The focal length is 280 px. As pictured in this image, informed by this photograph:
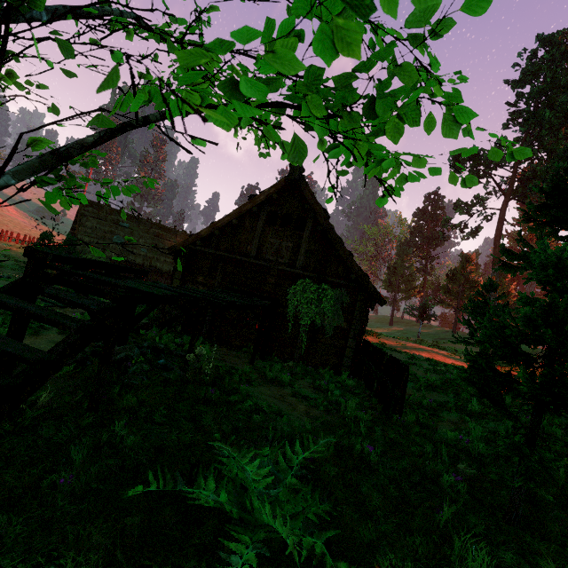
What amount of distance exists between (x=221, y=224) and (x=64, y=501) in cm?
1077

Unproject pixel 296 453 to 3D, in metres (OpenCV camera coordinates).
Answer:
(0.12, 1.56, 2.62)

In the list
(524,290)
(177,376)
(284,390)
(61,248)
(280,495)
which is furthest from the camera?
(524,290)

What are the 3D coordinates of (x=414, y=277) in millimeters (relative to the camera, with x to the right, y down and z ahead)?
(22226, -1130, 48219)

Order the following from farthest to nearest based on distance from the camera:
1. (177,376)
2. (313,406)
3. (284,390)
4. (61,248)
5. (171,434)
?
(61,248) → (284,390) → (313,406) → (177,376) → (171,434)

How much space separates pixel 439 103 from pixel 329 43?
0.88m

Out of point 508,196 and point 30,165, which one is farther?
point 508,196

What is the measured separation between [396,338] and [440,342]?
12.3 m

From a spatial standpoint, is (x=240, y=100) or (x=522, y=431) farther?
(x=522, y=431)

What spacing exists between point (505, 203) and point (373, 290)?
105ft

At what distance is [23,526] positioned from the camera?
82.6 inches

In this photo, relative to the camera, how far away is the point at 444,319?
62906mm

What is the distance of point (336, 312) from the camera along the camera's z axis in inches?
448

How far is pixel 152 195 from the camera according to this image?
2960 inches

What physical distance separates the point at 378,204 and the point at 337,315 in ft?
32.2

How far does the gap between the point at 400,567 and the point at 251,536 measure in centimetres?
126

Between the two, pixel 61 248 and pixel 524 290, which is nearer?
pixel 61 248

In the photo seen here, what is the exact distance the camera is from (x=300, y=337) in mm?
11477

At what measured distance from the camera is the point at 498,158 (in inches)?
53.9

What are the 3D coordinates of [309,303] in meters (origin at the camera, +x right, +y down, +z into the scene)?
(1.03, 0.77, 11.52)

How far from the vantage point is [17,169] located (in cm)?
144

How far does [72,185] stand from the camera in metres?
2.26

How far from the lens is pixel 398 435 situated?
498 centimetres
